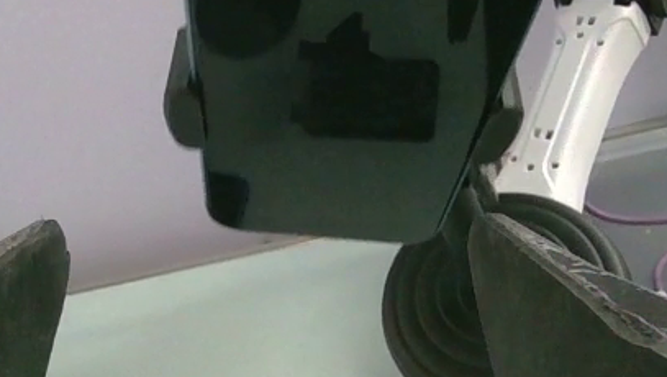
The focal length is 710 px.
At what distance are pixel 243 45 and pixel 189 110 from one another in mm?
25

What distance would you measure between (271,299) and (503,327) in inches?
26.92

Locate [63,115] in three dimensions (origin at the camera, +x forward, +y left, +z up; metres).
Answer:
(0.875, 0.349, 0.094)

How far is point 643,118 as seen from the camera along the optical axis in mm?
833

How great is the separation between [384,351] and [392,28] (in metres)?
0.580

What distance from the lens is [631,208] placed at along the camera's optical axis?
2.435 ft

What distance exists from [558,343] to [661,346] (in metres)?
0.025

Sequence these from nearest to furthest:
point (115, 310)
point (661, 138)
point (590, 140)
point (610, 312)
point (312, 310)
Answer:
point (610, 312) < point (590, 140) < point (312, 310) < point (661, 138) < point (115, 310)

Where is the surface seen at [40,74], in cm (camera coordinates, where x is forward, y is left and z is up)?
(84.5, 36.8, 14.2)

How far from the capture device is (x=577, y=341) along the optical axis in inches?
3.95

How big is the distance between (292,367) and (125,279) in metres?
0.353

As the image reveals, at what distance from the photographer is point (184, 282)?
0.877 m

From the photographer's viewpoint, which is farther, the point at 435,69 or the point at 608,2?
the point at 608,2

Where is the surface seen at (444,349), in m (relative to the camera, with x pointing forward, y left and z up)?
(0.311, -0.047, -0.068)

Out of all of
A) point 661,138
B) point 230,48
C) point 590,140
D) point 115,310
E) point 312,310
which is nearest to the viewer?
point 230,48

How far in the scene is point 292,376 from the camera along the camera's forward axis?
2.277 feet

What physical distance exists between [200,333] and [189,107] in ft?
2.174

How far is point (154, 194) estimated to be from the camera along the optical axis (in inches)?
36.81

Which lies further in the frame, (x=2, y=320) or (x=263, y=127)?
(x=263, y=127)

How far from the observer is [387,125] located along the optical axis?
0.535 ft

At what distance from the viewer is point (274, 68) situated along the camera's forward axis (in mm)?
148

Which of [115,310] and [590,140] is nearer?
[590,140]

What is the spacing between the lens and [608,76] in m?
0.559
